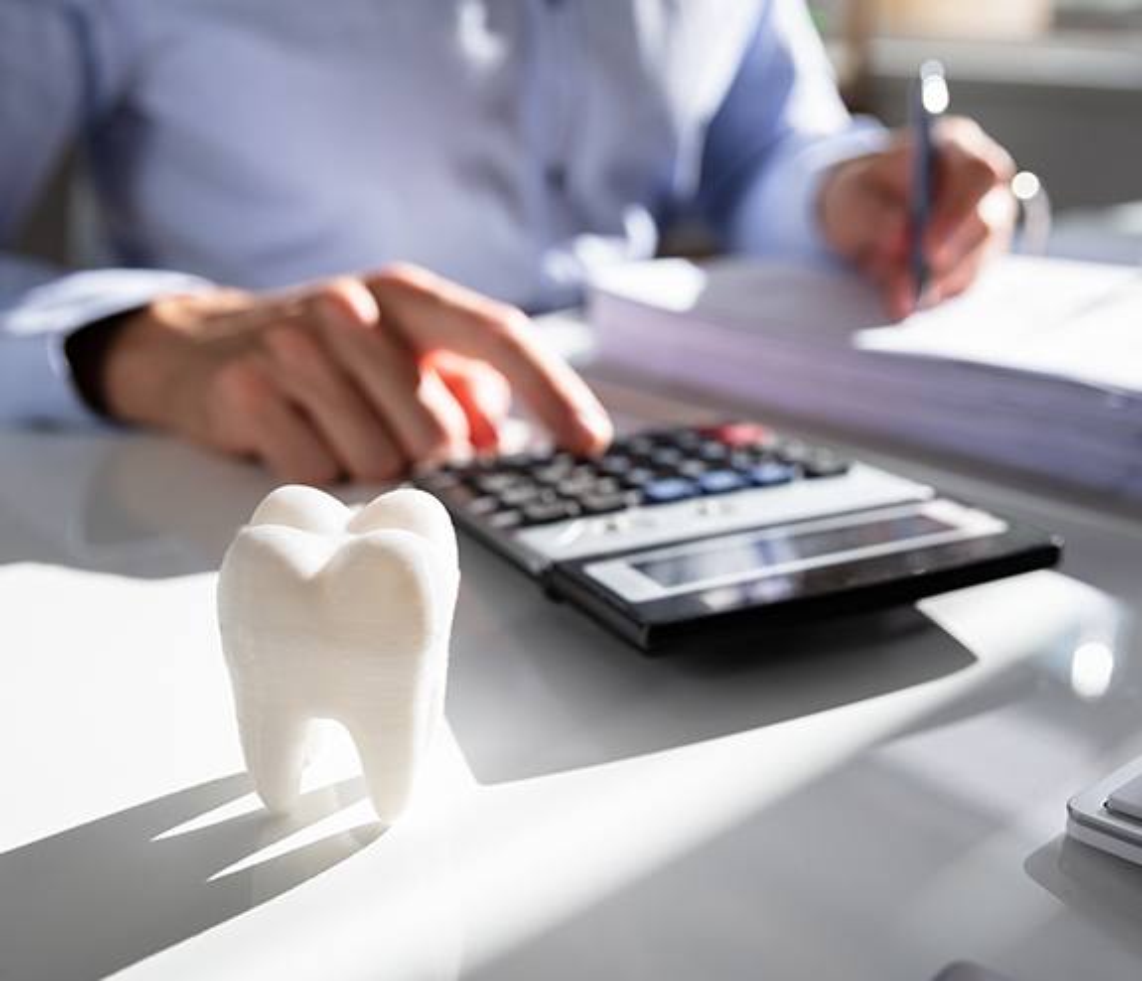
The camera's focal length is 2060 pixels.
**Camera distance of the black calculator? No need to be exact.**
It's 650 mm away.

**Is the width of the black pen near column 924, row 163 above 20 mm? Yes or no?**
No

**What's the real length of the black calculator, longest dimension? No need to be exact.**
202 mm or so.

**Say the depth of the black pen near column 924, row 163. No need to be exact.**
It's about 888 mm away.

